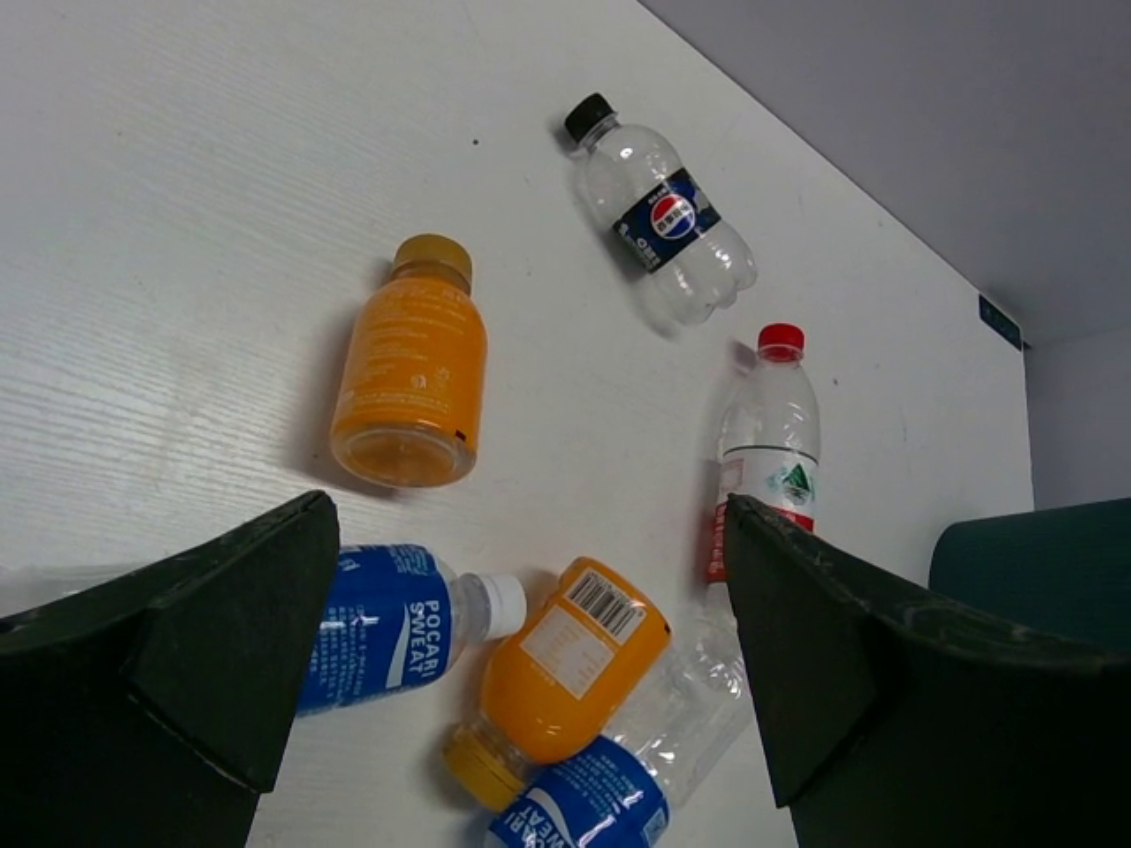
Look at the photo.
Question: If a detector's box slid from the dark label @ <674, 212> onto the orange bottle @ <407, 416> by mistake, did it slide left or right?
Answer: left

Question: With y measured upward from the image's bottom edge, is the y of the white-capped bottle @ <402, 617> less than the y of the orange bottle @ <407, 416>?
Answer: yes

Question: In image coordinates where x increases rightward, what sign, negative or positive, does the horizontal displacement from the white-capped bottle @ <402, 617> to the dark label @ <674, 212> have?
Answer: positive

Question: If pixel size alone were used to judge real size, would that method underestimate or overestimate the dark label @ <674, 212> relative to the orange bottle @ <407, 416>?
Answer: underestimate

